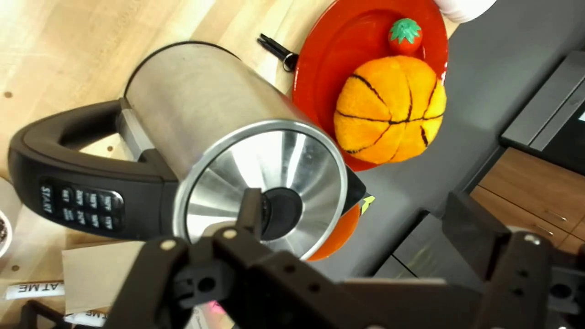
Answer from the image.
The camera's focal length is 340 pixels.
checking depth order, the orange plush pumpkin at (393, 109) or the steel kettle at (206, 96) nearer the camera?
The steel kettle.
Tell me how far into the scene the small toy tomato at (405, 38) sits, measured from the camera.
43.5 cm.
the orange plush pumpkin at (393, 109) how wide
13.4 cm.
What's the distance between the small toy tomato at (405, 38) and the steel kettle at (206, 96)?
31.8 cm.
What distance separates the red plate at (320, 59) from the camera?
41.8 cm.
